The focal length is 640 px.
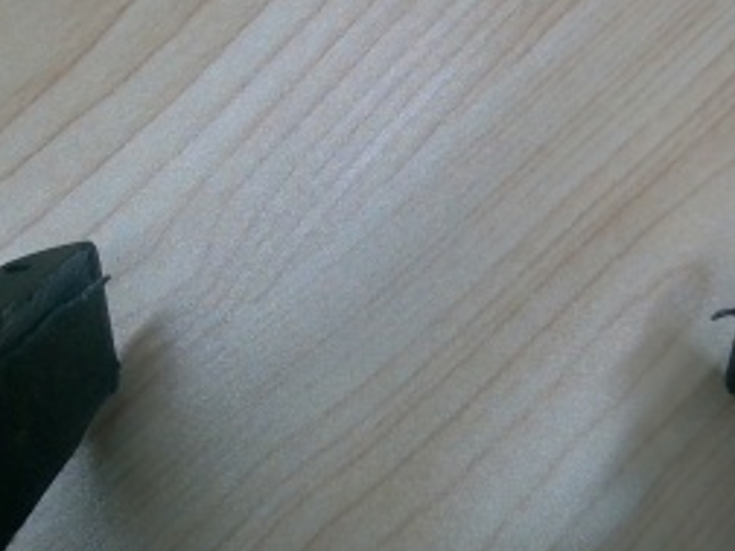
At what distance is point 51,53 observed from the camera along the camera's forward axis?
0.397 ft

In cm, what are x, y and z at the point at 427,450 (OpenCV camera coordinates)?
(0.9, 2.5, 9.2)

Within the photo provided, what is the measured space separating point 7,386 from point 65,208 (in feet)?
0.171

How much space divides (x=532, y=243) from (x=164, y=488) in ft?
0.223

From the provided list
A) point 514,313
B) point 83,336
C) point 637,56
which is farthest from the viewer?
point 637,56

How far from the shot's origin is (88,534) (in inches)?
3.46

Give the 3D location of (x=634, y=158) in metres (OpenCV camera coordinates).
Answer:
(0.047, -0.021, 0.111)

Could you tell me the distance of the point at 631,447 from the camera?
92 millimetres

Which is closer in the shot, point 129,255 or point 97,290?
point 97,290

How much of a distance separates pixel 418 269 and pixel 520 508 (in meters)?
0.039

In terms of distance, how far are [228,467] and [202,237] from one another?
3.8cm

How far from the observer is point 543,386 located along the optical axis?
0.095m

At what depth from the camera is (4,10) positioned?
125 millimetres

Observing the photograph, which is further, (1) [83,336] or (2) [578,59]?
(2) [578,59]

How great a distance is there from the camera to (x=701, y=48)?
12.1cm

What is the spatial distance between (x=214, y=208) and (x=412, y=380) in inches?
1.75

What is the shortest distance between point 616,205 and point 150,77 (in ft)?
0.287

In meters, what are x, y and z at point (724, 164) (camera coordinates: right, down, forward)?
(0.063, -0.020, 0.110)

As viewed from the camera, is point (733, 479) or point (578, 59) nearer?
point (733, 479)

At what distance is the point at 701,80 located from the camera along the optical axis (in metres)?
0.118

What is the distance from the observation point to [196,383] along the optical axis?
3.79 inches

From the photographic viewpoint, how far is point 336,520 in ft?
0.290

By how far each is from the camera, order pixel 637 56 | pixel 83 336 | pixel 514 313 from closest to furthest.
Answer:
pixel 83 336 < pixel 514 313 < pixel 637 56
